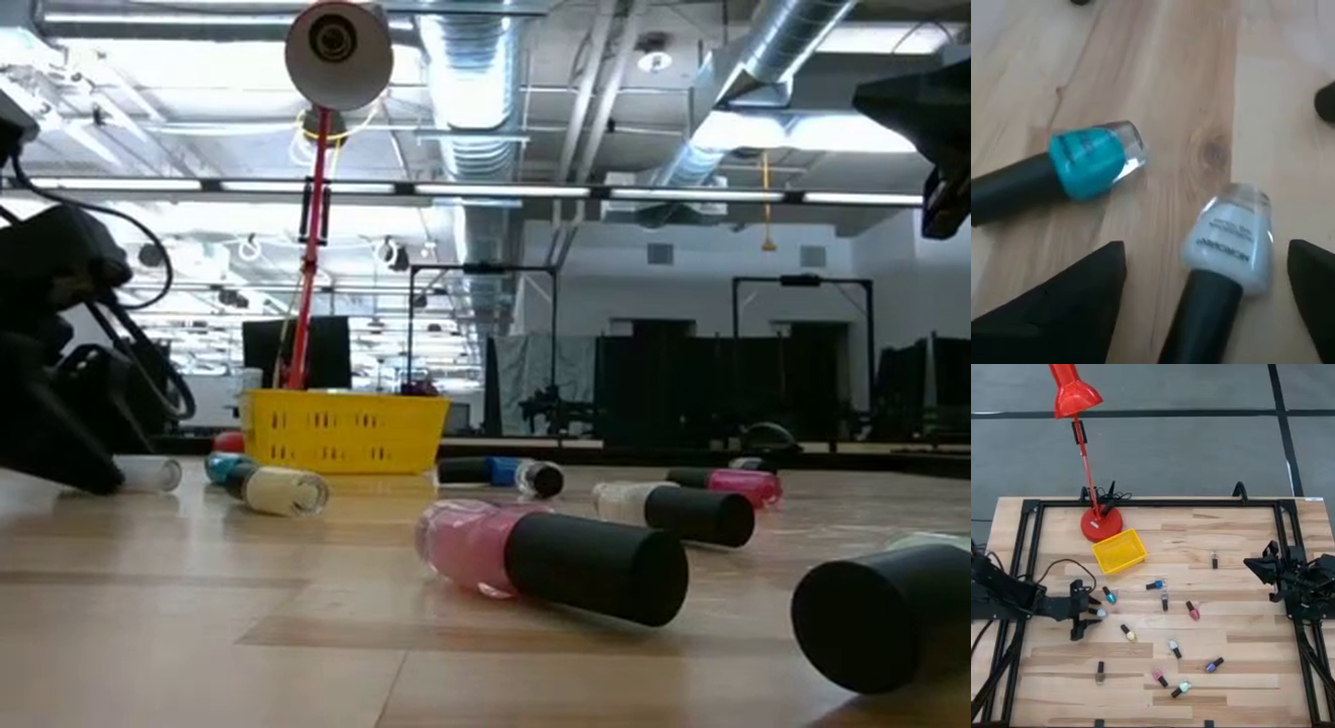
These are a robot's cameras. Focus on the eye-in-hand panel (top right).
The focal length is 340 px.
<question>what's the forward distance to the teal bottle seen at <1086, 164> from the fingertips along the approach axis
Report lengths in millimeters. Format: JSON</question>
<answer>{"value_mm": 12}</answer>
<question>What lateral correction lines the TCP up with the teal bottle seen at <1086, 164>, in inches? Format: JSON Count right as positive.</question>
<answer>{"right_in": -1.6}</answer>
